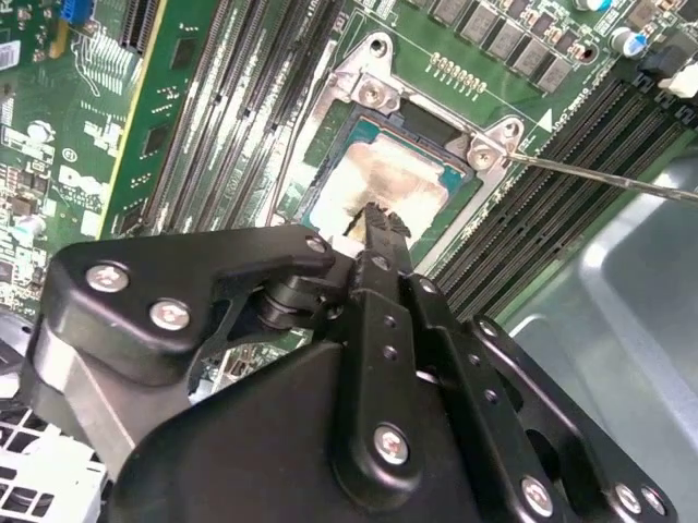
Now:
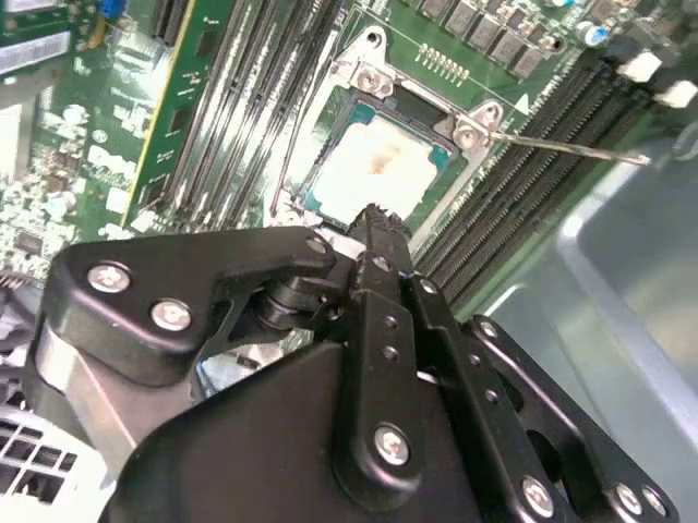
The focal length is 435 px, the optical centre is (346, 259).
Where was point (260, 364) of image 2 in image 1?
hidden
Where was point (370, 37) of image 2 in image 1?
[374, 45]
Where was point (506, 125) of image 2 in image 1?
[527, 144]
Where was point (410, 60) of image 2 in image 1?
[420, 71]
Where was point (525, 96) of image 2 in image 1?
[549, 111]
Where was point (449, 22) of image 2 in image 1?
[466, 28]
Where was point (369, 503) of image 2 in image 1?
on the gripper
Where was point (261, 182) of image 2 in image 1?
[251, 205]
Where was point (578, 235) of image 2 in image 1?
[603, 263]
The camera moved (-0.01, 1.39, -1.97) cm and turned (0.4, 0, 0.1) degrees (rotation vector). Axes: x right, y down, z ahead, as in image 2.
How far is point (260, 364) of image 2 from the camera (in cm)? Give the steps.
In image 1: hidden, so can't triangulate
Depth ≈ 26.0 cm
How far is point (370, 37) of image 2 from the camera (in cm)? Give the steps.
In image 1: (374, 45)
Lens distortion: small
Without the rotation = (374, 45) rotated by (-0.4, 0, -0.1) degrees = (374, 49)
Shift in y = 49 - 37 = 12 px
Pixels from centre = 49 - 259 = -210 px
Depth = (focal length * move down - pixels from centre * move ahead) / shift = (435 * 1.39 - (-210) * (-1.97)) / 12 = (604.65 - 413.7) / 12 = 190.95 / 12 = 15.9 cm
